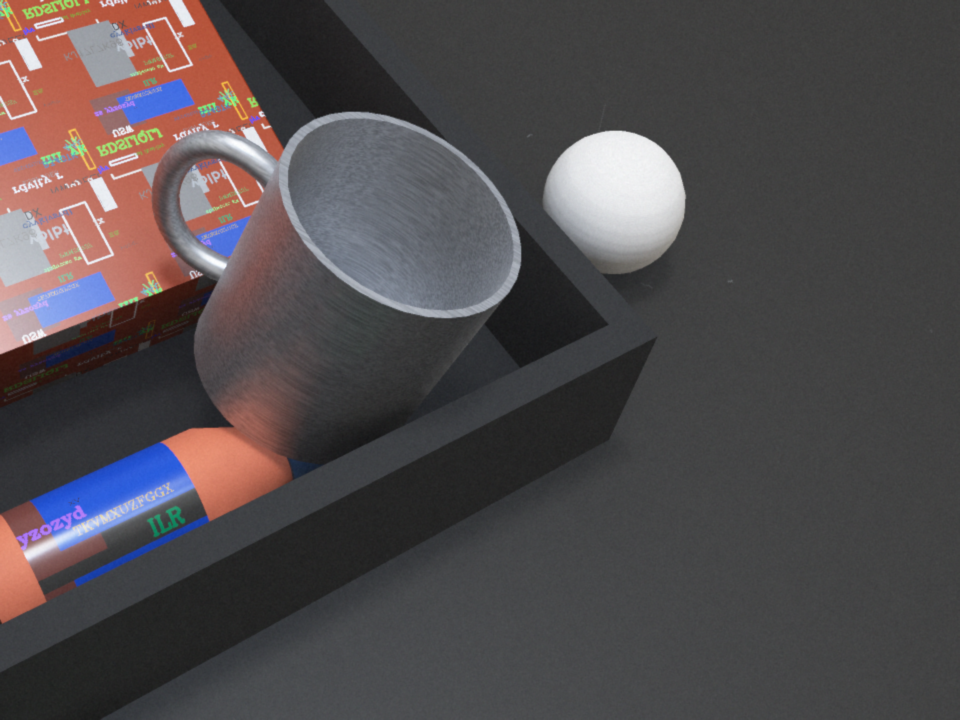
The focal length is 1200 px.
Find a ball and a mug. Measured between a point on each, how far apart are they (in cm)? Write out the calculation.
Ball: pixel (616, 200), depth ≈ 53.2 cm
Mug: pixel (312, 322), depth ≈ 39.0 cm
Offset across the image ≈ 12.9 cm
Depth offset = 53.2 - 39.0 = 14.2 cm
Straight-line distance = √(offset across the image² + depth offset²) = √(12.9² + 14.2²) = 19.2 cm
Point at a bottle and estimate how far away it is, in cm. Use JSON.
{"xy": [130, 511], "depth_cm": 41.4}
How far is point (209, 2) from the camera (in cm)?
64.8
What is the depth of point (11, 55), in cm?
47.1
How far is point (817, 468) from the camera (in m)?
0.535
